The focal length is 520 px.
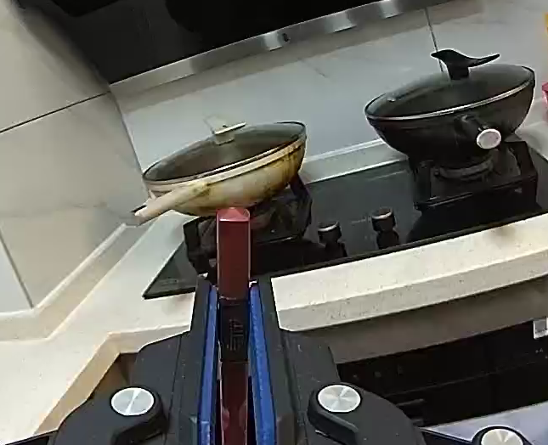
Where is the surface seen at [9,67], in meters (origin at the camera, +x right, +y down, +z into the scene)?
(-0.501, -0.288, 0.880)

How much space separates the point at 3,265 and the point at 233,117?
66.3 centimetres

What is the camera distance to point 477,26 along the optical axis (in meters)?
1.091

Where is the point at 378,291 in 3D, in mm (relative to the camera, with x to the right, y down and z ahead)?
(143, 96, 709)

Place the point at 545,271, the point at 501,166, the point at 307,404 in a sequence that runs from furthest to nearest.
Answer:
the point at 501,166
the point at 545,271
the point at 307,404

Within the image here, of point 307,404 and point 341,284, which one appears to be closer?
point 307,404

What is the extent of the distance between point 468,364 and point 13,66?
0.960 m

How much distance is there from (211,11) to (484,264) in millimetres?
757

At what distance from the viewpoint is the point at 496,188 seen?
0.852 metres

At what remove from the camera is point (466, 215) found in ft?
2.677

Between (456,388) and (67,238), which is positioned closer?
(456,388)

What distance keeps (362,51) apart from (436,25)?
0.186 m

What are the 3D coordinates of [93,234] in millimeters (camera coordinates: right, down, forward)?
(-381, 31, 1077)

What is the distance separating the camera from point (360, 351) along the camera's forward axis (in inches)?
29.95

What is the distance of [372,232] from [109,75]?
2.393 ft

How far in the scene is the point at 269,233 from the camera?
979mm

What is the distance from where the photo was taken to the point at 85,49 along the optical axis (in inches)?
43.43

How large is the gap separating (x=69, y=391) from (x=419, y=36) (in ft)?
3.312

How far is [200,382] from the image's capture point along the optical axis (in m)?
0.089

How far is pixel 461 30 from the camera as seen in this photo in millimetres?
1100

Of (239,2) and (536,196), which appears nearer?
(536,196)

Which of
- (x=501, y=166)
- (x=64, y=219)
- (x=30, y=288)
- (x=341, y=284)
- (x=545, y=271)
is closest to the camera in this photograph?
(x=545, y=271)

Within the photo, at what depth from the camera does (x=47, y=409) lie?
631mm
